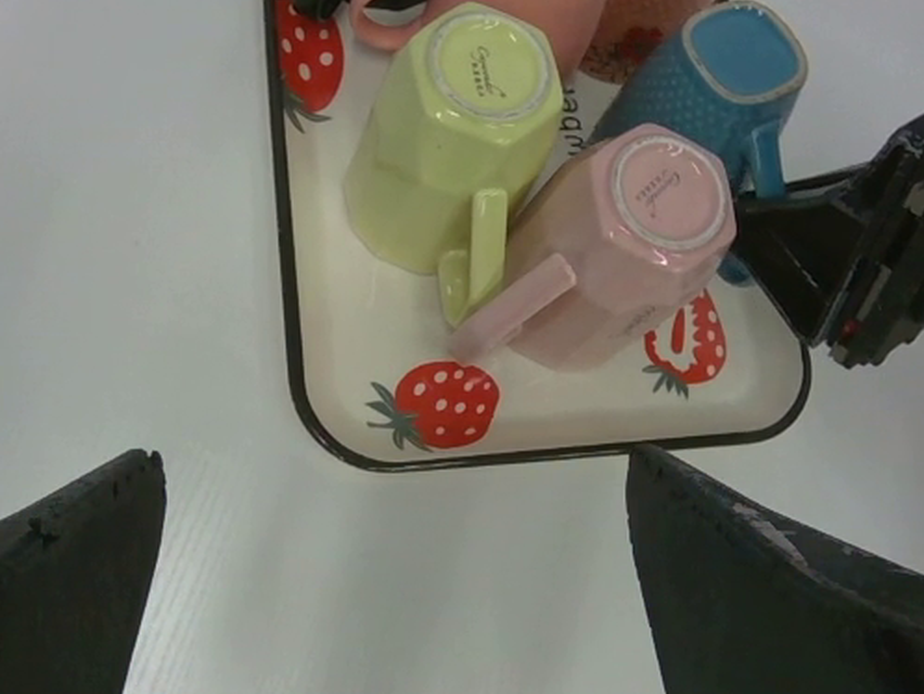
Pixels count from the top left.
If you reflected this image in a mirror held along its bottom edge, would the reflection show the yellow-green mug near <457, 138> to the left or right of the blue mug near <715, 88>?
Answer:
Left.
From the camera's view, which side of the blue mug near <715, 88> should you push, left or right, to slide it toward the yellow-green mug near <457, 138>?
Answer:
Right.
